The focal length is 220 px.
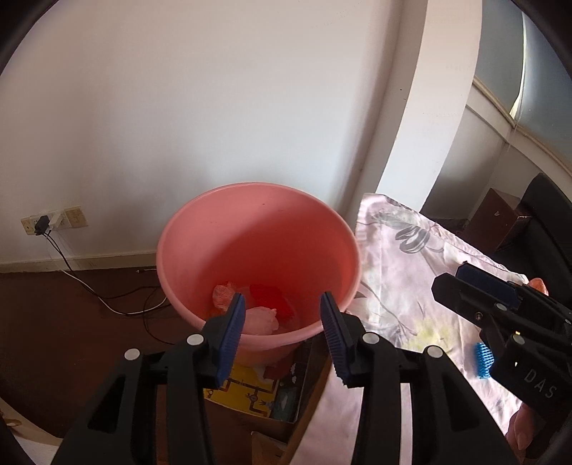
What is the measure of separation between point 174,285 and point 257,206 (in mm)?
172

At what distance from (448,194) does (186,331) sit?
155.9 cm

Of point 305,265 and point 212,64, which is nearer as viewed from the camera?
point 305,265

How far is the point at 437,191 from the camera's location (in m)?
1.052

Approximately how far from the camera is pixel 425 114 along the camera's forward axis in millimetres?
454

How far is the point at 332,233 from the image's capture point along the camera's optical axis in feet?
0.927

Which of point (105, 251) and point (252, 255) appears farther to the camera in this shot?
point (105, 251)

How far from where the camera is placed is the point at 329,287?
11.20 inches

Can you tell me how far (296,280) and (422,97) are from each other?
58.5 cm

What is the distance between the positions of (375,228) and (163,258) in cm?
29.6

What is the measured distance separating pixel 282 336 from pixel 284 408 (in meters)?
0.244

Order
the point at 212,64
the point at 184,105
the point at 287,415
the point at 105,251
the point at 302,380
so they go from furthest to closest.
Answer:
1. the point at 105,251
2. the point at 184,105
3. the point at 212,64
4. the point at 302,380
5. the point at 287,415

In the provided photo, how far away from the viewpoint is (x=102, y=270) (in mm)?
705

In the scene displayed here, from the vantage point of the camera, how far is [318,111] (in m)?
0.528

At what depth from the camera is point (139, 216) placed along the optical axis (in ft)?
2.038

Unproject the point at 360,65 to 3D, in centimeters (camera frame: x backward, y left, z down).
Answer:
(-43.3, -20.8, -48.6)

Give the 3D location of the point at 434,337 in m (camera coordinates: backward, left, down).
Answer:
(-0.208, -0.186, 0.116)

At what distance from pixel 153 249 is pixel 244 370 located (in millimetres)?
619

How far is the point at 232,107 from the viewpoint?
47.3cm

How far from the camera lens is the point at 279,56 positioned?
1.296ft

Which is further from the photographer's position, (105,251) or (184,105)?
(105,251)

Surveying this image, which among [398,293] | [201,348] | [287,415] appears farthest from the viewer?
[287,415]

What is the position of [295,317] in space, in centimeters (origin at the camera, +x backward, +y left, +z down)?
(-37.1, -1.9, 13.0)
